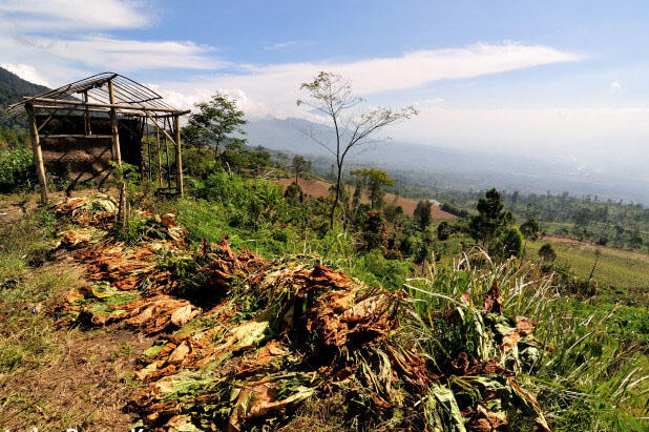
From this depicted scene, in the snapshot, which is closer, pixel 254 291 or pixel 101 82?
pixel 254 291

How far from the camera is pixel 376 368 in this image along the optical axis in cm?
248

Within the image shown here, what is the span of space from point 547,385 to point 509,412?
46 cm

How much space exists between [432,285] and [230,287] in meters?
2.23

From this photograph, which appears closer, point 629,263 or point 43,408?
point 43,408

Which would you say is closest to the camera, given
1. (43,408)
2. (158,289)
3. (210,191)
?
(43,408)

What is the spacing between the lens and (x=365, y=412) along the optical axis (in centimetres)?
225

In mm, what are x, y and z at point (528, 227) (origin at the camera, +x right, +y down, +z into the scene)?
(30947, 1776, 47609)

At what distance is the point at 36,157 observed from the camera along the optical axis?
313 inches

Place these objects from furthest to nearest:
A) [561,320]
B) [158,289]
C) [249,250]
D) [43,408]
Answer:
[249,250], [158,289], [561,320], [43,408]

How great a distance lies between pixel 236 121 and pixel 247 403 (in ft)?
84.6

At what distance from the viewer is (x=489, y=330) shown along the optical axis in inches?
95.8

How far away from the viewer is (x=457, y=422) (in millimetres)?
2037

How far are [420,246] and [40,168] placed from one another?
43.2 m

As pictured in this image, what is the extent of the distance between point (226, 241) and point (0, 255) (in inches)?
138

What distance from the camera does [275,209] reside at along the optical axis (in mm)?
6774

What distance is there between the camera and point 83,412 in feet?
7.33

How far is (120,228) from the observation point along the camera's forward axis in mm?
5439

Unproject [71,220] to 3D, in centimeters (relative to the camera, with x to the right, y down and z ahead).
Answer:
(-522, 9, 622)

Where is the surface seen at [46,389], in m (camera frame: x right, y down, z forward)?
(-2.25, 1.40, 2.44)

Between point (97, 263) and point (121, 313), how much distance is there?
5.59 feet

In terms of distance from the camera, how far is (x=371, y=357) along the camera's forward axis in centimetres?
256
